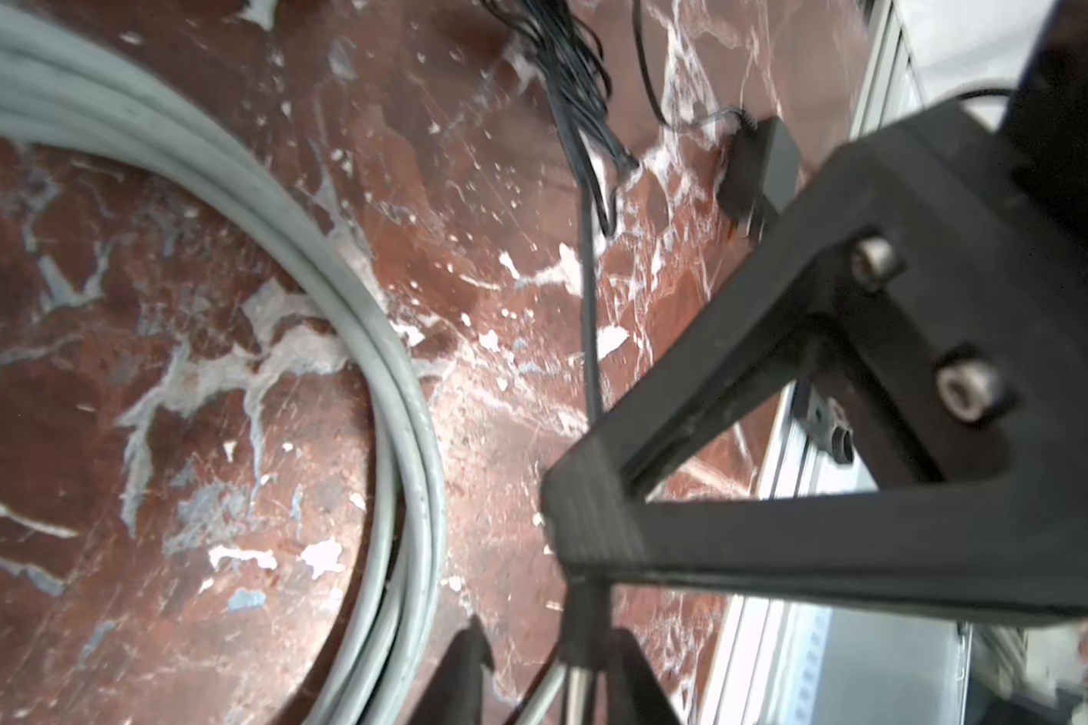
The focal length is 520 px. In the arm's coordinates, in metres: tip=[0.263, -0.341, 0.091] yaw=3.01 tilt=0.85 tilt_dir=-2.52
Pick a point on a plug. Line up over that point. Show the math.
Plug: pixel (579, 689)
Spot straight below the gripper: (540, 662)
Offset right in the picture ≈ -0.002 m
Offset up in the picture ≈ 0.001 m
Picture right, in the arm's axes = (cos(yaw), sin(yaw)) = (cos(3.01), sin(3.01)) = (-0.991, 0.131)
Picture up, in the arm's axes = (-sin(yaw), cos(yaw)) = (-0.131, -0.991)
Move = offset right * picture right + offset up * picture up = -0.002 * (-0.991, 0.131) + 0.001 * (-0.131, -0.991) = (0.002, -0.001) m
Goal = tip + move = (0.263, -0.341) + (0.002, -0.001) = (0.265, -0.342) m
Length of the move = sqrt(0.002^2 + (-0.001)^2) = 0.002 m
Lined up before moving (within 0.02 m)? 0.002 < 0.02, so yes
